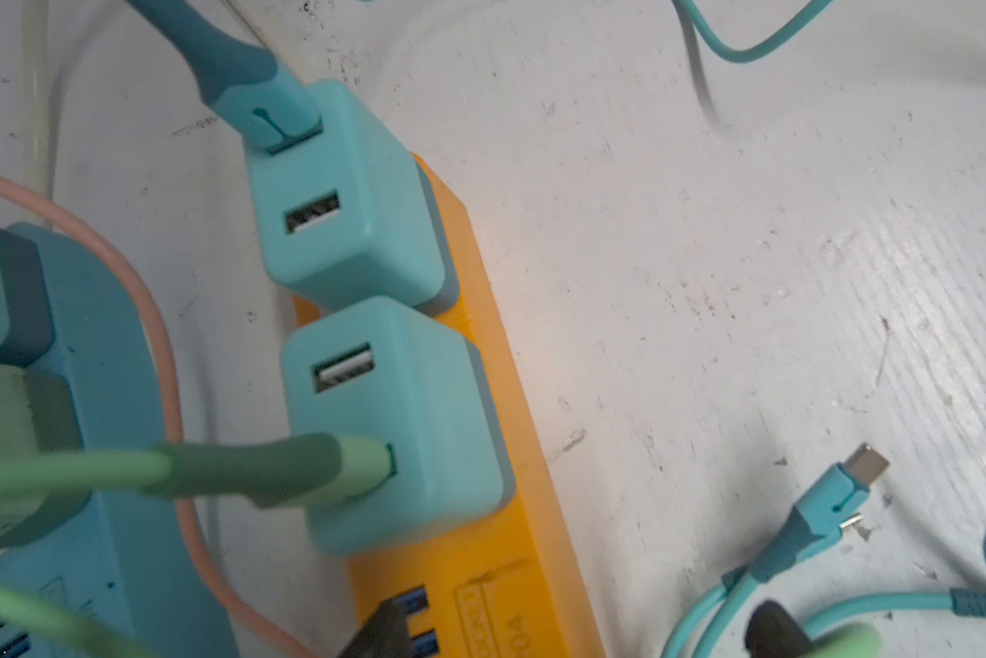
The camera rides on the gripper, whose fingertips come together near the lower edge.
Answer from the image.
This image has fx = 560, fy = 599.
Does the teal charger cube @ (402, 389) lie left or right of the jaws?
left
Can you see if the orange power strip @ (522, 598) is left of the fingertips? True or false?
true
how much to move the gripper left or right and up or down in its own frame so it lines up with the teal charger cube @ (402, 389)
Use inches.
1.2 inches to the left and 1.2 inches up
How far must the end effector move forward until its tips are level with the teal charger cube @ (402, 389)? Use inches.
about 0.8 inches
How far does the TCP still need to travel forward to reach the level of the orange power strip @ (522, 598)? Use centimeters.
about 2.6 centimeters
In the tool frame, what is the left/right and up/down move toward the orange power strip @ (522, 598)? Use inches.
0.5 inches to the left and 1.1 inches down
